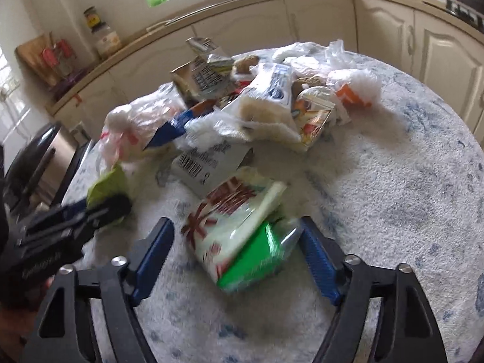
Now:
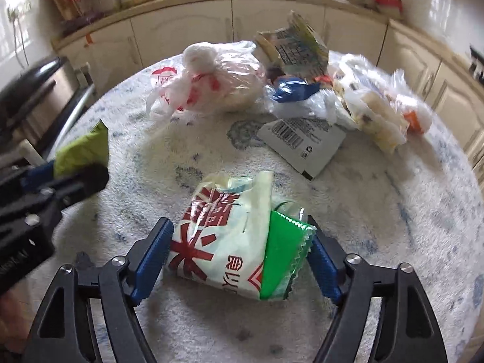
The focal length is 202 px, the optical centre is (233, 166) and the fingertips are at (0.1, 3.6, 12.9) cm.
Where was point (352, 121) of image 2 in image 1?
[238, 134]
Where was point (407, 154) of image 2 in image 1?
[346, 139]
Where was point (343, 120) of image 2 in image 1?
[228, 137]
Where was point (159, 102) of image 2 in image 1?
[103, 162]
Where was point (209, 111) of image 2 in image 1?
[137, 160]
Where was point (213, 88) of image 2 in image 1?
[132, 142]
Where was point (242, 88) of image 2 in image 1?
[151, 136]
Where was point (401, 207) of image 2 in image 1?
[326, 212]
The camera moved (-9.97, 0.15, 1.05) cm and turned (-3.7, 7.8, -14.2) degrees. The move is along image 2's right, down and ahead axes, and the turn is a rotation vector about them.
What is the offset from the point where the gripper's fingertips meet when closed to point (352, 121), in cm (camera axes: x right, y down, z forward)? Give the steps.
Same point in image 1: (238, 134)
Lens distortion: too large to triangulate
Estimated depth ≈ 12.5 cm
Right of the camera ≈ 8.6 cm
Down from the camera ≈ -3.3 cm
Offset = (right, down, depth) − fingertips = (8.6, -3.3, 12.5) − (0.1, 3.6, 12.9) = (8.5, -6.9, -0.4) cm
Between the fingers? no
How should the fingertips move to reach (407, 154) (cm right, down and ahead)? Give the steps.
Same point in image 1: (346, 139)
Lens distortion: too large to triangulate
Estimated depth ≈ 15.0 cm
Right of the camera ≈ 17.9 cm
Down from the camera ≈ -1.2 cm
Offset = (right, down, depth) − fingertips = (17.9, -1.2, 15.0) − (0.1, 3.6, 12.9) = (17.8, -4.8, 2.1) cm
Between the fingers? no
